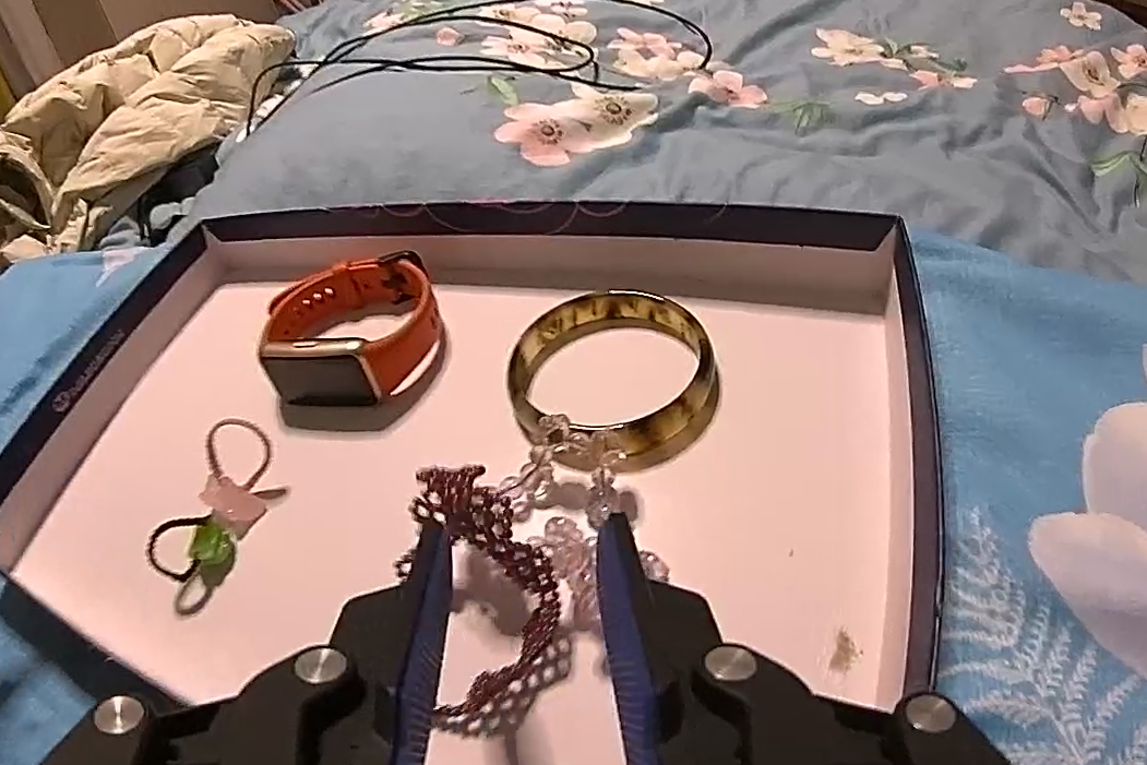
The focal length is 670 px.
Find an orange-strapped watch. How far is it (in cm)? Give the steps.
Location: (312, 367)
Endpoints: (261, 361), (438, 309)
Size in pixels = √((438 - 261)² + (361 - 309)²) = 184 px
True size ≈ 6.2 cm
Depth = focal length × true size / size in pixels = 670 × 6.2 / 184 = 22.6 cm
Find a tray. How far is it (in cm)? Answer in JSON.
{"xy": [803, 510], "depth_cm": 15.7}
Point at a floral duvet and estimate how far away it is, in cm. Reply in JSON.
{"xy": [895, 57], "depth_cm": 57.7}
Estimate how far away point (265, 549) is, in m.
0.19
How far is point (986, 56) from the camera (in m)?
0.55
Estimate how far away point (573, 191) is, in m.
0.46
